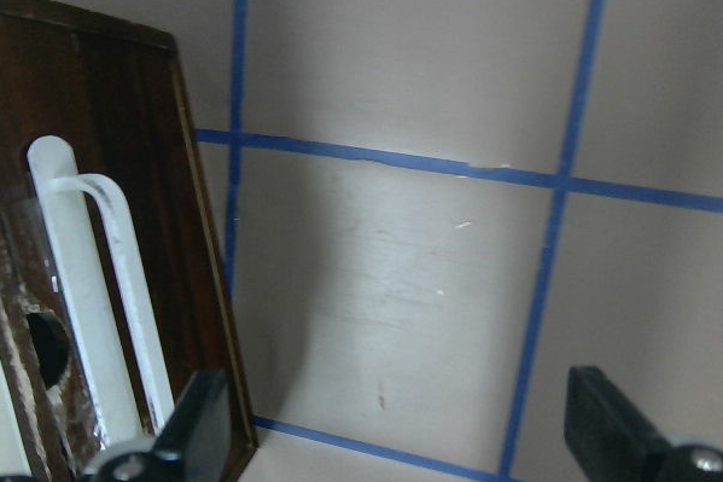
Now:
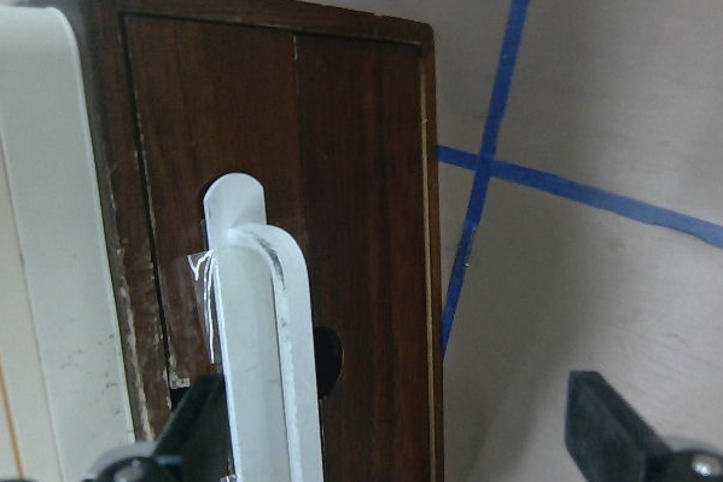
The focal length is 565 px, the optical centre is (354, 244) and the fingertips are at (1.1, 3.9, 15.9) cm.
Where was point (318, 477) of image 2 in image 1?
[162, 368]
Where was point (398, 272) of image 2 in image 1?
[184, 229]
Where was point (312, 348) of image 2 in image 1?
[140, 263]
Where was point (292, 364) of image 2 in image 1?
[128, 273]
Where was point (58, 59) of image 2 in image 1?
out of view
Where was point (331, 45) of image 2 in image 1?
[102, 43]
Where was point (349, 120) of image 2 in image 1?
[125, 103]
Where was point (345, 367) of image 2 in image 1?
[156, 305]
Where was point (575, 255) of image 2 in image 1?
[310, 192]
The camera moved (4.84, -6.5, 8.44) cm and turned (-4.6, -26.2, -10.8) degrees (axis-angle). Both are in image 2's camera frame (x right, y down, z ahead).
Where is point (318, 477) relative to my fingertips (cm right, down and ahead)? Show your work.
In image 1: (162, 368)
Lens distortion: small
With the camera's turn undone = (162, 368) rotated by (4.6, 26.2, 10.8) degrees = (413, 304)
Disparity in y = 304 - 477 = -173 px
Pixels from centre = 304 - 244 = 60 px
Depth = (focal length × move down - pixels from centre × move ahead) / disparity = (565 × (-6.5) - 60 × 8.44) / (-173) = (-3672.5 - 506.4) / (-173) = -4178.9 / (-173) = 24.2 cm
Right of the camera = (x - centre x) × depth / focal length = (318 - 354) × 24.2 / 565 = -1.5 cm
Down from the camera = (y - centre y) × depth / focal length = (477 - 244) × 24.2 / 565 = 10.0 cm
Offset = (right, down, depth) - fingertips = (-1.5, 10.0, 24.2) - (1.1, 3.9, 15.9) = (-2.6, 6.1, 8.3) cm
Between the fingers? no
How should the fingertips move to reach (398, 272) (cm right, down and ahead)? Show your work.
In image 1: (184, 229)
Lens distortion: small
With the camera's turn undone = (184, 229) rotated by (4.6, 26.2, 10.8) degrees = (457, 177)
Disparity in y = 177 - 272 = -95 px
Pixels from centre = 177 - 244 = -67 px
Depth = (focal length × move down - pixels from centre × move ahead) / disparity = (565 × (-6.5) - (-67) × 8.44) / (-95) = (-3672.5 - (-565.48)) / (-95) = -3107.02 / (-95) = 32.7 cm
Right of the camera = (x - centre x) × depth / focal length = (398 - 354) × 32.7 / 565 = 2.5 cm
Down from the camera = (y - centre y) × depth / focal length = (272 - 244) × 32.7 / 565 = 1.6 cm
Offset = (right, down, depth) - fingertips = (2.5, 1.6, 32.7) - (1.1, 3.9, 15.9) = (1.4, -2.3, 16.8) cm
Between the fingers? no
